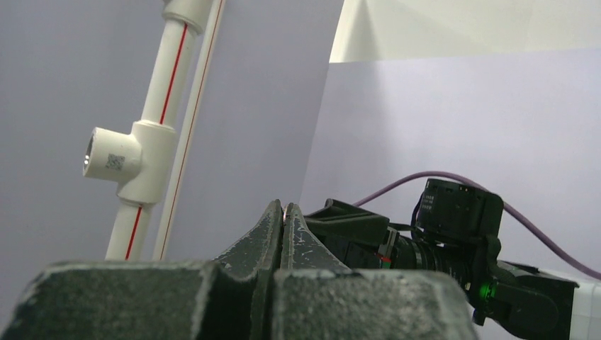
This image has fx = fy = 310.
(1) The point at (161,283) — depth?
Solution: It's 3.3 centimeters away.
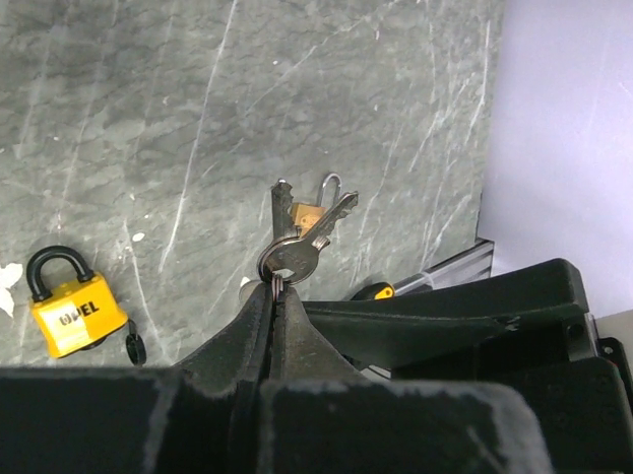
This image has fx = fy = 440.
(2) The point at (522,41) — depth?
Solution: It's 62.7 centimeters away.
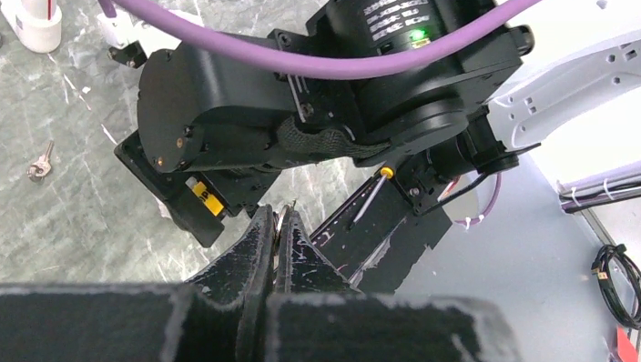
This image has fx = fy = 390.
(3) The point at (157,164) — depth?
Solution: It's 17.8 centimeters away.
